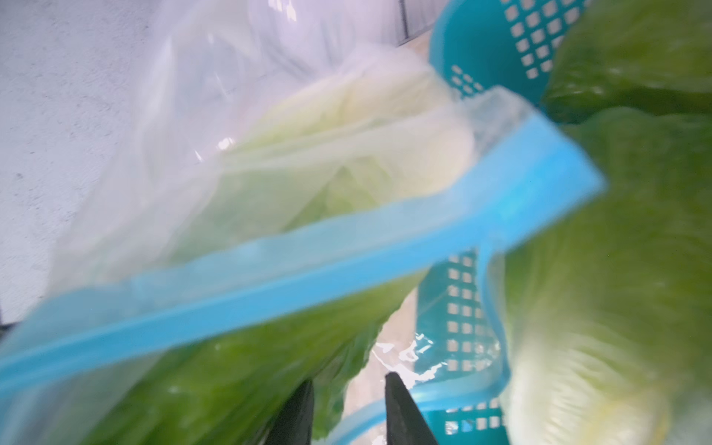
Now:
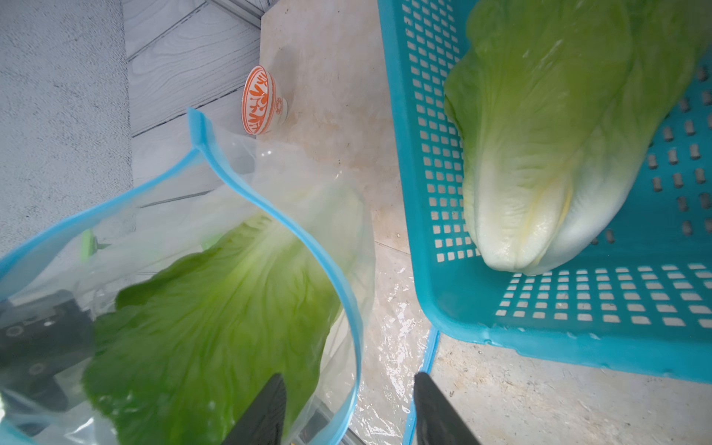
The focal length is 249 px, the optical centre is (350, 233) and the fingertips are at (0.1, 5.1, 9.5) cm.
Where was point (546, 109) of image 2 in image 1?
[631, 290]
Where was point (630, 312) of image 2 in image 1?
out of view
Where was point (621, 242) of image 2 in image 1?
out of view
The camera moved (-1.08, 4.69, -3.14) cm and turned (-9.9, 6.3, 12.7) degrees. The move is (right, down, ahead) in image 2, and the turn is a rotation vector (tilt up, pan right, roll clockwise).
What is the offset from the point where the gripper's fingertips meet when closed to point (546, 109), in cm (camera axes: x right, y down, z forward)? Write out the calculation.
Match in image 1: (631, 290)
Lens distortion: small, but non-square pixels can throw off triangulation
Depth by eye: about 14.7 cm
Right of the camera: about 11.5 cm
Down from the camera: about -6.9 cm
From the fingertips = (right, down, depth) - fingertips = (11.5, -6.9, 14.7) - (0.1, 5.1, 9.5) = (11.4, -12.0, 5.2) cm
Between the fingers? no
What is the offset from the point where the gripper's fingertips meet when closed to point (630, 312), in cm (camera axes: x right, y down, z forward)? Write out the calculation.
Match in image 1: out of view, so can't triangulate
Depth by eye: about 13.5 cm
Right of the camera: about 15.2 cm
Down from the camera: about 4.0 cm
From the fingertips = (right, down, depth) - fingertips = (15.2, 4.0, 13.5) - (0.1, 5.1, 9.5) = (15.1, -1.1, 4.0) cm
Between the fingers? no
